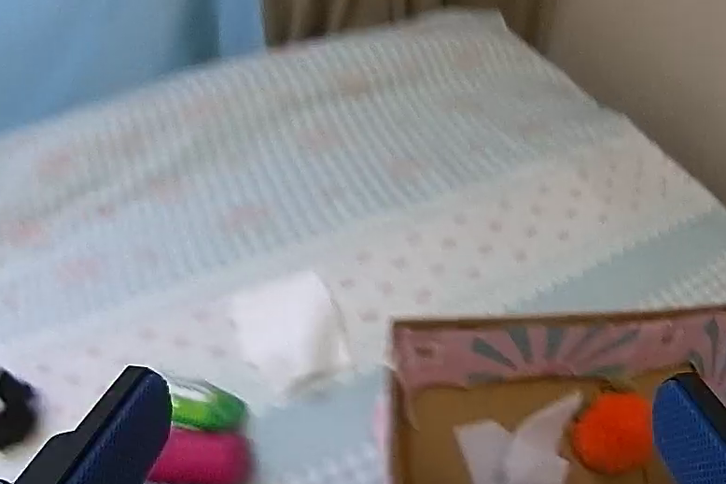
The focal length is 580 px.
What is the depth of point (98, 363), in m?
0.502
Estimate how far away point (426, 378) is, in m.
0.502
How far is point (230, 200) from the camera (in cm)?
66.6
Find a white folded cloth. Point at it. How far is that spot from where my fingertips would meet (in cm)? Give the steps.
Where the fingertips would meet: pixel (412, 371), depth ≈ 13.1 cm
White folded cloth: pixel (286, 330), depth ≈ 55.3 cm
Ahead = object depth − fingertip depth = 55.3 − 13.1 = 42.2 cm
Right of the fingertips ≈ -12.5 cm
Down from the fingertips ≈ 7.3 cm
Straight-line distance = √(ahead² + right² + down²) = √(42.2² + (-12.5)² + 7.3²) = 44.6 cm
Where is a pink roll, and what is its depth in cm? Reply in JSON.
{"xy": [203, 462], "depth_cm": 40.7}
